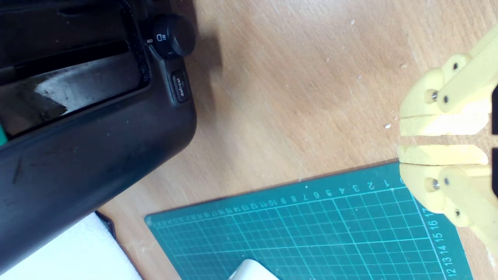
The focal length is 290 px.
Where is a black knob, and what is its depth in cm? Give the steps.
Position in the image: (173, 36)
Opposite edges: (153, 36), (195, 36)
Span in pixels = 195 - 153 = 42 px
Real span ~ 3.7 cm
Depth = focal length * real span / span in pixels = 290 * 3.7 / 42 = 25.5 cm
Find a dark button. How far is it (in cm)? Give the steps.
Position in the image: (179, 76)
Opposite edges: (177, 70), (185, 100)
Span in pixels = sqrt((185 - 177)**2 + (100 - 70)**2) = 31 px
Real span ~ 3.0 cm
Depth = focal length * real span / span in pixels = 290 * 3.0 / 31 = 28.1 cm
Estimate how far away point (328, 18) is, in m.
0.243
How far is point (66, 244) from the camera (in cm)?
53.3
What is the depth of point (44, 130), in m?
0.183
